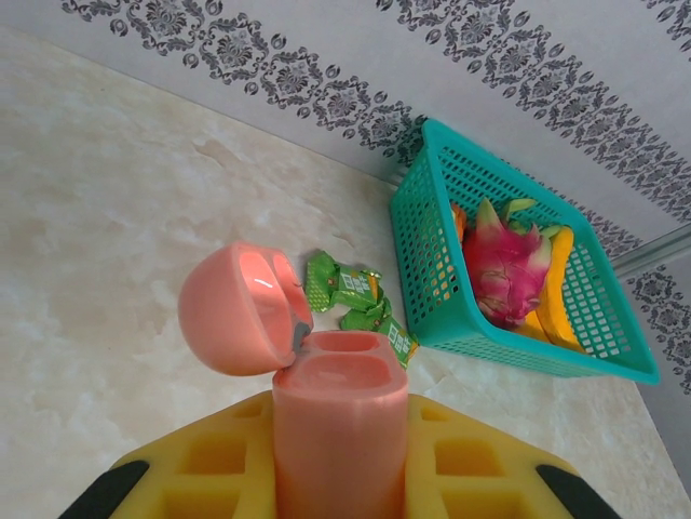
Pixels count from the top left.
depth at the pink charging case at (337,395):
0.058 meters
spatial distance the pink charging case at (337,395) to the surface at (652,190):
0.774 meters
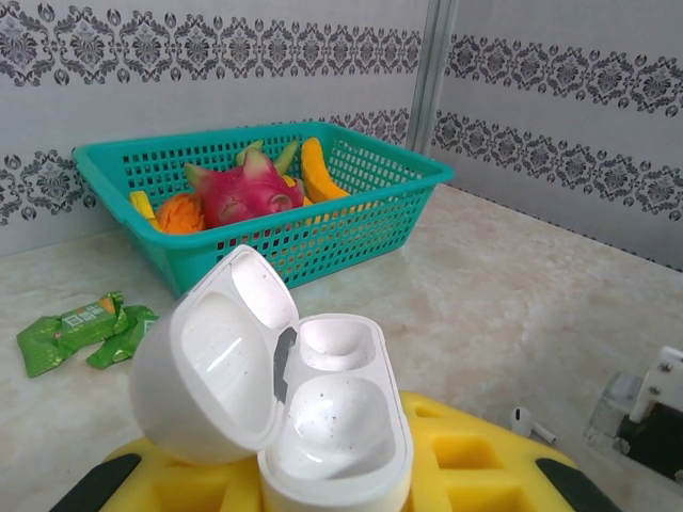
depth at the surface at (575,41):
0.615 meters
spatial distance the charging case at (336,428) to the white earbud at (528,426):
0.286 meters
